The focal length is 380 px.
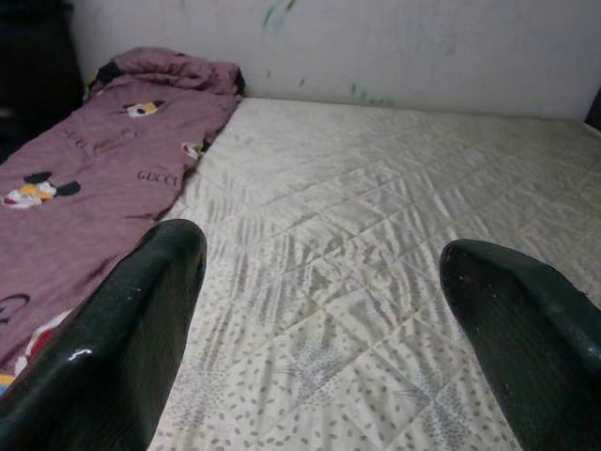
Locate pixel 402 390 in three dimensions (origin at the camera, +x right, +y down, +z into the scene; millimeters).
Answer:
(118, 196, 453)

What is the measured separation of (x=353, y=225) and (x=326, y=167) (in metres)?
0.23

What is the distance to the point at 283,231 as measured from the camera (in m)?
0.70

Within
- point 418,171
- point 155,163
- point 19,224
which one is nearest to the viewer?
point 19,224

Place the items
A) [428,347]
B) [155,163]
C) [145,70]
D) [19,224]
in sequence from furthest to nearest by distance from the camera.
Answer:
1. [145,70]
2. [155,163]
3. [19,224]
4. [428,347]

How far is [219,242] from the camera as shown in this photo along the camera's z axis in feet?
2.16

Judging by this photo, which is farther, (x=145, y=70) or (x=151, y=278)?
(x=145, y=70)

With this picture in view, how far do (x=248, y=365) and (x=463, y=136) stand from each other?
37.84 inches

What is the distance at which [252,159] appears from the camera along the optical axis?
0.92 metres

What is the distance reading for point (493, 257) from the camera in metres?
0.08

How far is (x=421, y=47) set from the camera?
120.9 centimetres

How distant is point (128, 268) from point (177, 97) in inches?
46.39

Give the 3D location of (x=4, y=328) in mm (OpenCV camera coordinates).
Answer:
(-369, 127, 468)

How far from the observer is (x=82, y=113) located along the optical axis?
100.5cm

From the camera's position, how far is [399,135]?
1.10 meters

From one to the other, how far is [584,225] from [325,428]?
703 mm

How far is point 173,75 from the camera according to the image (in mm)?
1183

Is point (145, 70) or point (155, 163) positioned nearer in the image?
point (155, 163)

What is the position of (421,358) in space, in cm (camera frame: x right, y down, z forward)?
(15.2, 17.2, 49.1)

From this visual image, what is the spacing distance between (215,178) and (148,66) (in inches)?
23.30

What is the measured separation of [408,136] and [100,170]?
0.80 m

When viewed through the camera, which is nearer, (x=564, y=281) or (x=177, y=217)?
(x=564, y=281)

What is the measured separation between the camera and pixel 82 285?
0.53 meters
